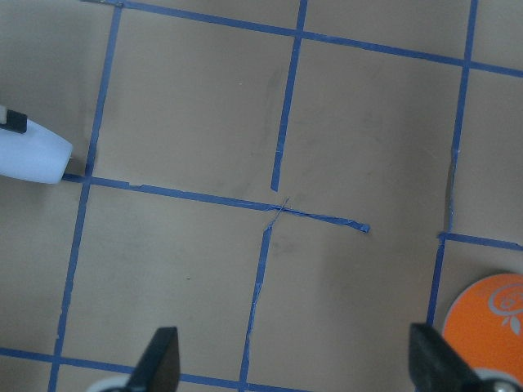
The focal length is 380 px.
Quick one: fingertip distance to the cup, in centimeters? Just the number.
41
